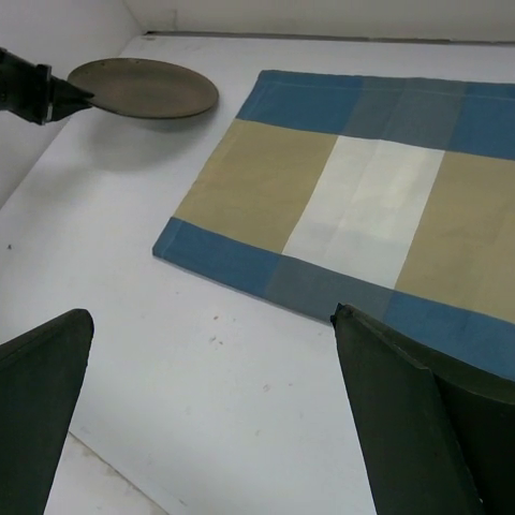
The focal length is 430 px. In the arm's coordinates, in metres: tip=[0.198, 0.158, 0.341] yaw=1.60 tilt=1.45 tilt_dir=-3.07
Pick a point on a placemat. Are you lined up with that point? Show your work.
Placemat: at (402, 199)
Going straight down, the gripper lands at: (343, 448)
Offset right in the picture ≈ 0.112 m
Offset up in the picture ≈ 0.262 m
Picture right, in the arm's axes = (cos(yaw), sin(yaw)) = (cos(1.60), sin(1.60)) = (-0.029, 1.000)
Picture up, in the arm's axes = (-sin(yaw), cos(yaw)) = (-1.000, -0.029)
Move = offset right × picture right + offset up × picture up = 0.112 × (-0.029, 1.000) + 0.262 × (-1.000, -0.029) = (-0.265, 0.104) m
Target = tip + move = (0.198, 0.158) + (-0.265, 0.104) = (-0.067, 0.262) m
Length of the move = √((-0.265)² + 0.104²) = 0.285 m
Lined up (within 0.02 m)? 0.285 ≥ 0.02, so no
